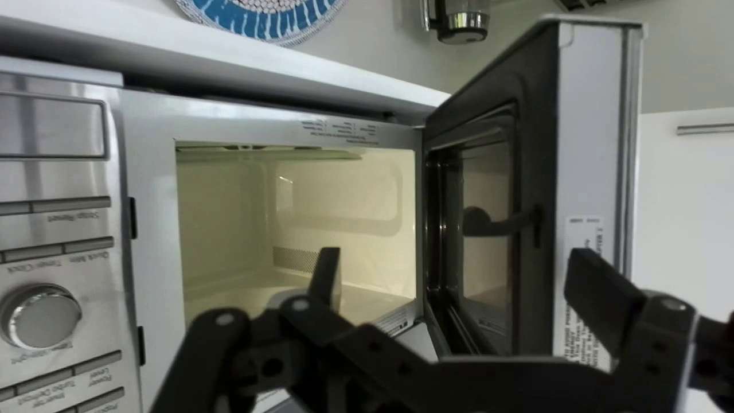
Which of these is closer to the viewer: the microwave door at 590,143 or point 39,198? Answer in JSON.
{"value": "microwave door at 590,143"}
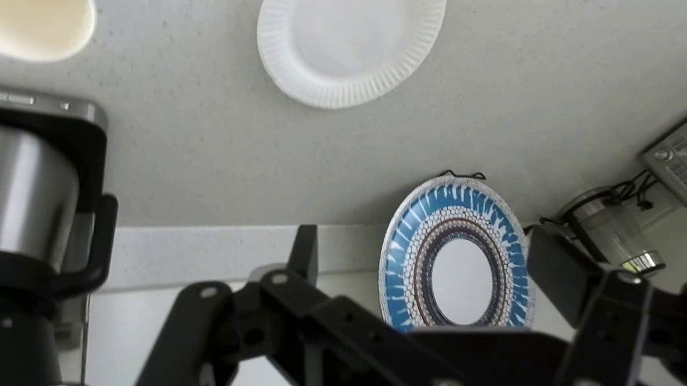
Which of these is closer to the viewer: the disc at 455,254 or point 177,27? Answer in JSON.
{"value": "point 177,27"}
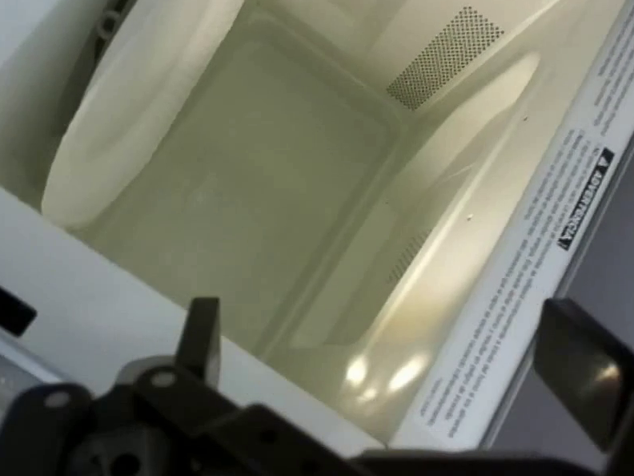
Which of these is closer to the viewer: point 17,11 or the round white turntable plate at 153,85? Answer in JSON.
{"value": "point 17,11"}
